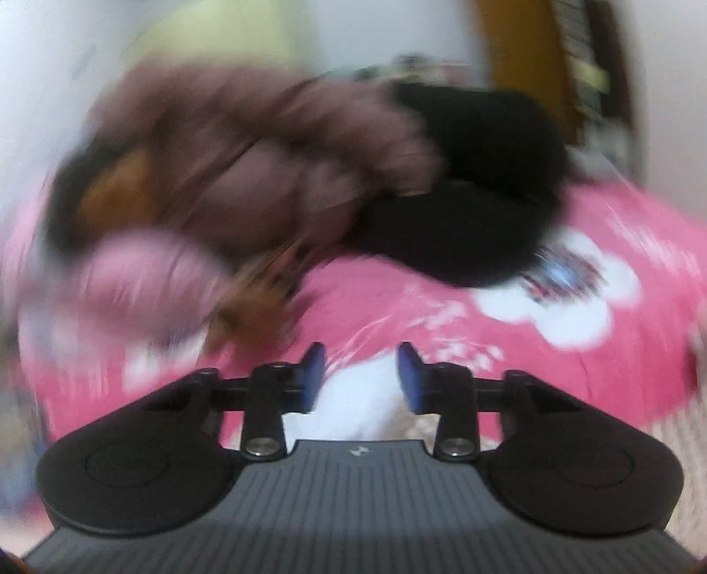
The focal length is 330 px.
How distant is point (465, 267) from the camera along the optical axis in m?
0.367

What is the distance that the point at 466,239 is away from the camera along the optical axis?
382 mm

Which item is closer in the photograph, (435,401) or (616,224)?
(435,401)

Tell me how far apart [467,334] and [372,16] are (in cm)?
197.9

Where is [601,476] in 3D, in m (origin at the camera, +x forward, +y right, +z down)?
(0.040, 0.044, 0.036)

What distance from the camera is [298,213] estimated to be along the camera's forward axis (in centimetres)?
44.9

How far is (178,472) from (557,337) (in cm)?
29.3

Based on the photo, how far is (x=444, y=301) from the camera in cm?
33.8

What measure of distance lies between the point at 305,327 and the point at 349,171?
0.219 meters

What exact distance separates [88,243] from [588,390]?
0.597 m

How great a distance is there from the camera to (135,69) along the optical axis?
30.5 cm

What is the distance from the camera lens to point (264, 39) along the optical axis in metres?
1.359

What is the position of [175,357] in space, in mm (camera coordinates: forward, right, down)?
(381, -249, 102)

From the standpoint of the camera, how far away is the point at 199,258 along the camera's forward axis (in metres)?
0.423

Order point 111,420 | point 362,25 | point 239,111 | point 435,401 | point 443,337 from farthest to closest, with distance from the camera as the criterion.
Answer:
point 362,25, point 239,111, point 443,337, point 435,401, point 111,420

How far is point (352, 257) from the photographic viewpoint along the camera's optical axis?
1.560 feet

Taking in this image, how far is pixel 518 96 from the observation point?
0.337 metres

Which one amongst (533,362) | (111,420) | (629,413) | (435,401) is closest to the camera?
(111,420)

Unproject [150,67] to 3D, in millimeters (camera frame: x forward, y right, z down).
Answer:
(304, -285, -289)

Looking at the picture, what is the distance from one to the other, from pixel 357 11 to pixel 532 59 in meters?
1.023

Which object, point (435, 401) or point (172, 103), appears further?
point (172, 103)

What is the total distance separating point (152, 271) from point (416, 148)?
0.389 metres
